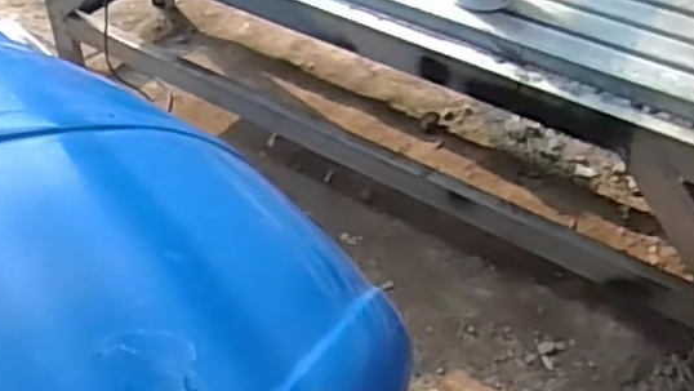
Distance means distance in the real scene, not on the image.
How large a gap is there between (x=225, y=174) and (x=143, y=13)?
1.532 m

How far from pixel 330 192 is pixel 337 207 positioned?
38 millimetres

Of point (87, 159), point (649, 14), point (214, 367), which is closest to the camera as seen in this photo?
point (214, 367)

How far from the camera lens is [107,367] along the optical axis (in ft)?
1.795

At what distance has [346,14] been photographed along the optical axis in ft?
5.172

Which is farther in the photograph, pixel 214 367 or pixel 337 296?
pixel 337 296

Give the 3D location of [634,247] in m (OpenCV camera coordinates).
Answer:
(0.578, 0.106, 1.796)

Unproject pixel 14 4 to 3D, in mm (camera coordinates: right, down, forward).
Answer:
(-962, -553, 2271)

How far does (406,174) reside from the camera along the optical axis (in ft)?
5.625

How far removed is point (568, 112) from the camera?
1.413 m

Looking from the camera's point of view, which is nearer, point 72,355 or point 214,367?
point 72,355

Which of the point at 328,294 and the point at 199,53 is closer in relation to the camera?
the point at 328,294

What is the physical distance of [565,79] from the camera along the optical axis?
139.9 cm

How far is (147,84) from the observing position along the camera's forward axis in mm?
2096

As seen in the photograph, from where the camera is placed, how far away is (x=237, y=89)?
1.887 m

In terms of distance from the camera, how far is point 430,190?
1695 millimetres

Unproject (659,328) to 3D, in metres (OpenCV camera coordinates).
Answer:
(0.567, 0.246, 1.623)

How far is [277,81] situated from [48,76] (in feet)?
3.714

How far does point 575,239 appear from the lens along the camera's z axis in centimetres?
156.7

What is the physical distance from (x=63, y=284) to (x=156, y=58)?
4.662 ft

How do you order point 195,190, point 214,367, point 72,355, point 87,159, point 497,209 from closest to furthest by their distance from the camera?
point 72,355 < point 214,367 < point 87,159 < point 195,190 < point 497,209

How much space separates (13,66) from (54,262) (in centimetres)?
48.2

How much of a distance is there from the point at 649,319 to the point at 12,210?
1.325 meters
